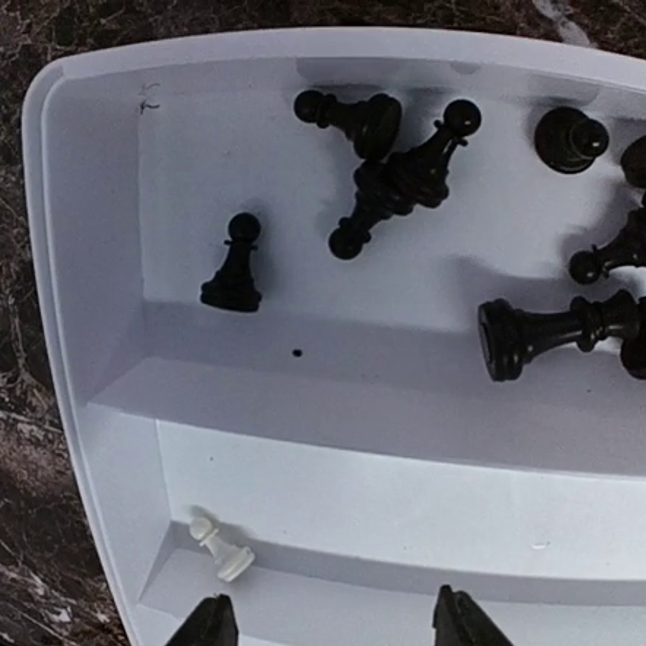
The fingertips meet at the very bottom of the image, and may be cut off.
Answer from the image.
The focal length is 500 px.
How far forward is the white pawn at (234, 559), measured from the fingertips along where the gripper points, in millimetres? approximately 55 millimetres
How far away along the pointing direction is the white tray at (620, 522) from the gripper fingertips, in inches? approximately 1.5 inches
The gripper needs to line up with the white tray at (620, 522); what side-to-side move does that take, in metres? 0.092 metres right
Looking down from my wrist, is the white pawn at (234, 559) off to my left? yes
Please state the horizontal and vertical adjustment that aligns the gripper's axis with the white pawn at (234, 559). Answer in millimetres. 33 millimetres left / 42 millimetres down
